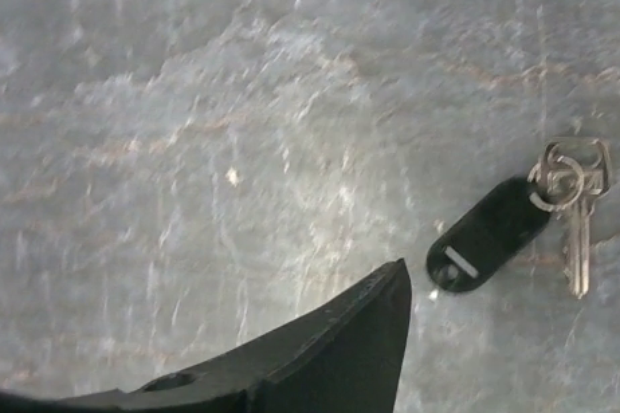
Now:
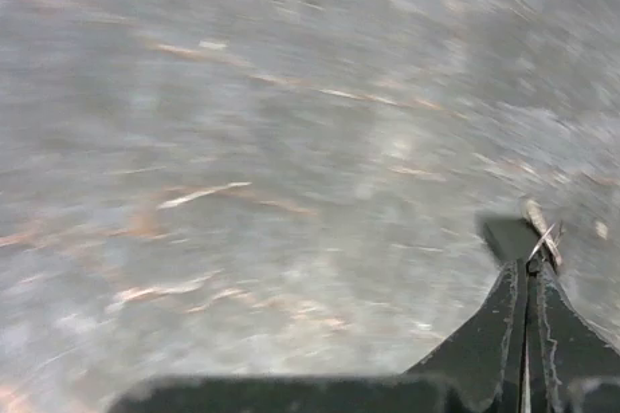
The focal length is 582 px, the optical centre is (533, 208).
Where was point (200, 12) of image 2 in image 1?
out of view
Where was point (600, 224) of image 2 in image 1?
[229, 171]
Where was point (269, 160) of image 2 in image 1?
out of view
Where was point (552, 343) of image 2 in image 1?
on the gripper
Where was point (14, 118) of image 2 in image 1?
out of view
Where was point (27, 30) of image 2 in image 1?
out of view
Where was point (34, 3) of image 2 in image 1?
out of view
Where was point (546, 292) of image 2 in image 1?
on the gripper
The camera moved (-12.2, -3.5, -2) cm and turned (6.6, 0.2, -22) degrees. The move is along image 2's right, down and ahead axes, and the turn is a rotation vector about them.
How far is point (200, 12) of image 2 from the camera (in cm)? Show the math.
In image 1: out of view, so can't triangulate
Estimated depth ~ 22.7 cm
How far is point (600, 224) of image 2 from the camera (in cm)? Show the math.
In image 1: (229, 171)
Lens distortion: small
Corrected for the turn = (229, 171) rotated by (-6.6, -0.2, 22) degrees = (253, 126)
Shift in x = 253 - 600 = -347 px
Pixels from centre = 253 - 533 = -280 px
Depth = (focal length * move right - pixels from centre * move ahead) / shift = (582 * (-12.2) - (-280) * (-2)) / (-347) = (-7100.4 - 560) / (-347) = -7660.4 / (-347) = 22.1 cm
